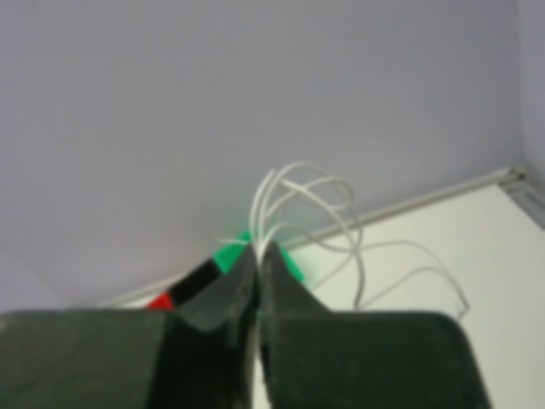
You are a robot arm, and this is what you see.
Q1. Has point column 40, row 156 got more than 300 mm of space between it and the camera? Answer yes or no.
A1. Yes

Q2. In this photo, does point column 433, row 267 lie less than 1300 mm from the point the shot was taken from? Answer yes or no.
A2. Yes

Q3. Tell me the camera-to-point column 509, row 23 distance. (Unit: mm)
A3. 534 mm

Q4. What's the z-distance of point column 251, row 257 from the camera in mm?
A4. 121 mm

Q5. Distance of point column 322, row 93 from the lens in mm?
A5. 609 mm

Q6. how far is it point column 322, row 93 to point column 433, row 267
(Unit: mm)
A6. 363 mm

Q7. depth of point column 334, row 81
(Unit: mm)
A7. 596 mm

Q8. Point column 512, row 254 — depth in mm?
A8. 532 mm

